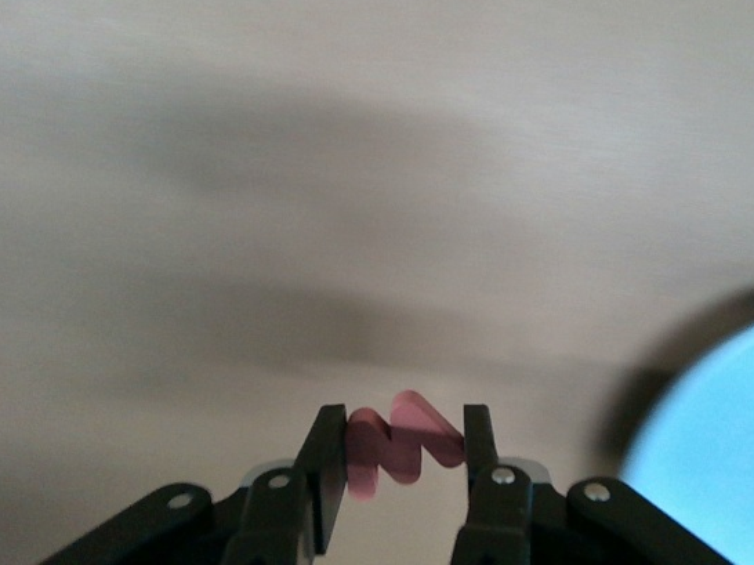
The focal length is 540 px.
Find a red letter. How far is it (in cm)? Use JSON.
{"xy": [398, 442], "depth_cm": 14.2}
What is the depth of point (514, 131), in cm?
21.6
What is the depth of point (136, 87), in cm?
21.0
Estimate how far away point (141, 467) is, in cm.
23.9
